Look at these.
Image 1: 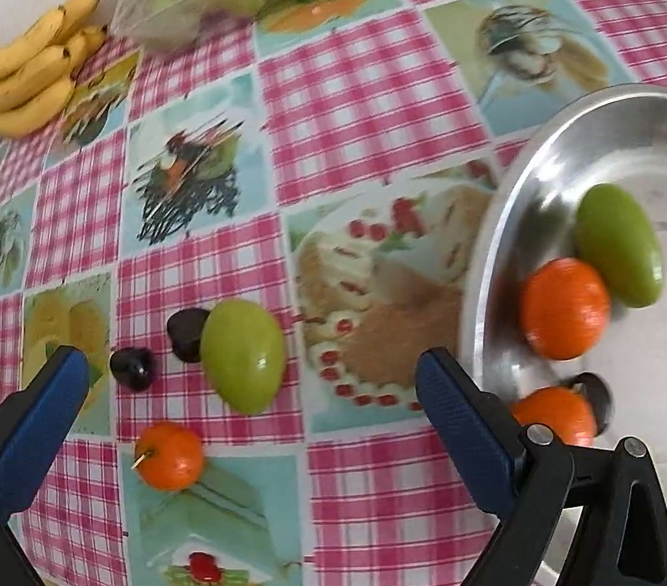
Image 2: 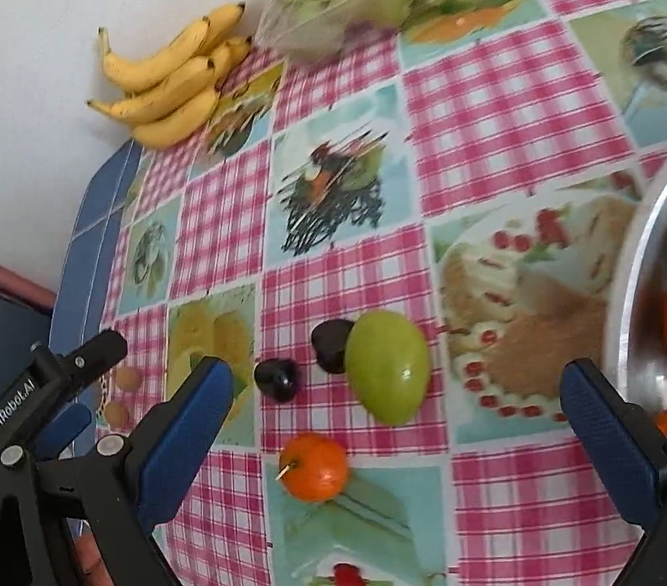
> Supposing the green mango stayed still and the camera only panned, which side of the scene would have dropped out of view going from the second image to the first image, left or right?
Left
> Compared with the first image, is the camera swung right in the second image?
No
